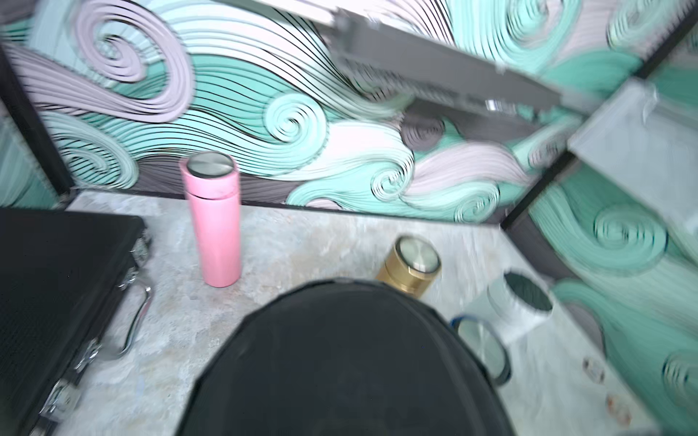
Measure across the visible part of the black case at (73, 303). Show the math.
Actual size ≈ 26.0 cm
Endpoints: (73, 212), (73, 401)
Size in pixels = 401 - 212 = 189 px
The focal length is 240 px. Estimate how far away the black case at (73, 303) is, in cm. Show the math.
Distance from the camera = focal length * actual size / size in pixels = 240 * 26.0 / 189 = 33.0 cm
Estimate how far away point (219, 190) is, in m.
0.306
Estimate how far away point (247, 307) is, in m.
0.426
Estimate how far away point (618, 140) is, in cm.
54.4
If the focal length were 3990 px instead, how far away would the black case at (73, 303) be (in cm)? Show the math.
Distance from the camera = focal length * actual size / size in pixels = 3990 * 26.0 / 189 = 548.9 cm
